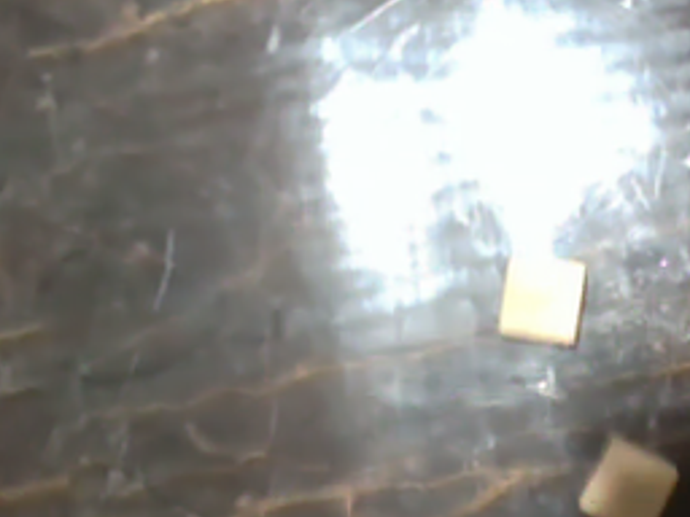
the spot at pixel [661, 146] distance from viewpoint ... 31.7 cm
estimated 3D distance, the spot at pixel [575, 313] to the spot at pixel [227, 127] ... 10.5 cm
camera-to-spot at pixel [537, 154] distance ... 32.2 cm
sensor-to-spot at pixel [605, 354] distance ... 31.8 cm
